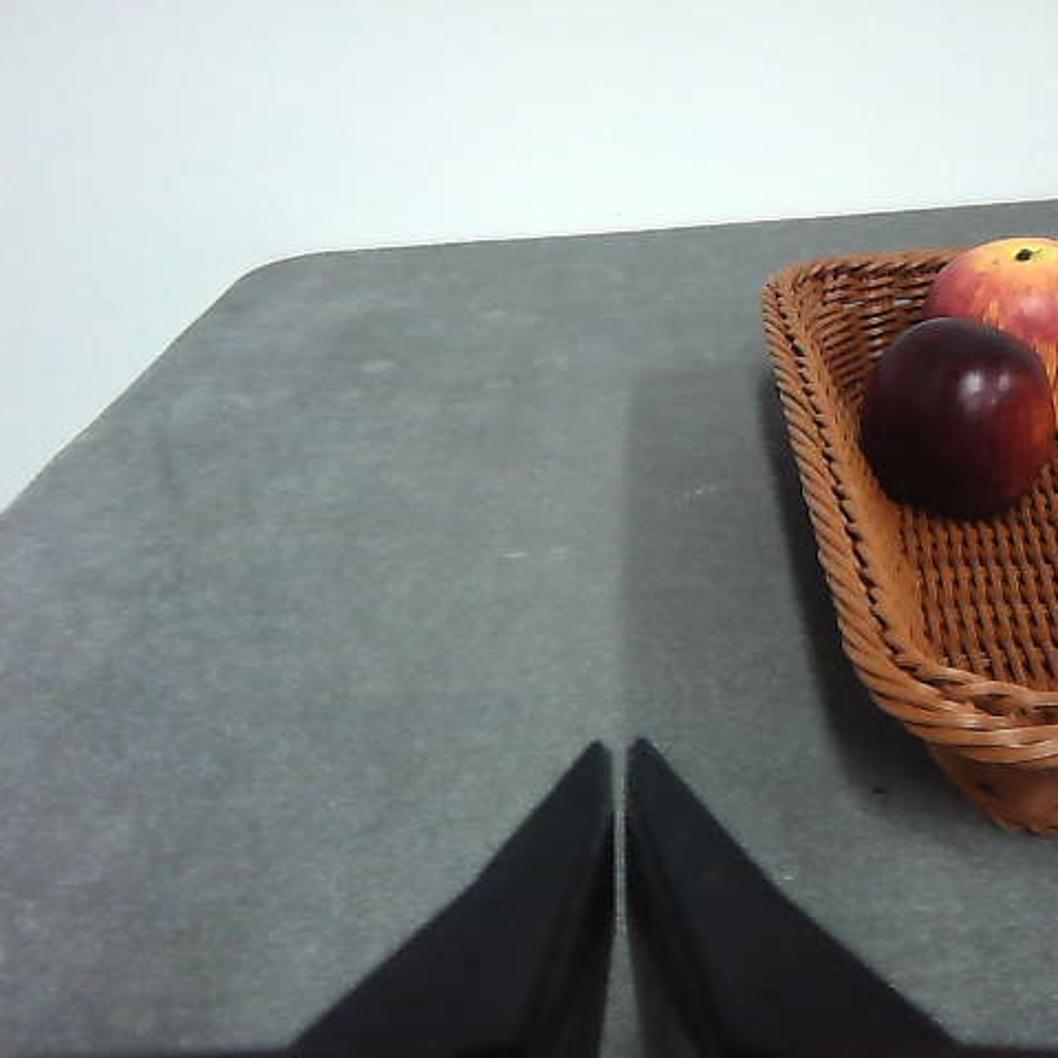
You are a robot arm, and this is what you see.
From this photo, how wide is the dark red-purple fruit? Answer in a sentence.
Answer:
The width of the dark red-purple fruit is 6.2 centimeters.
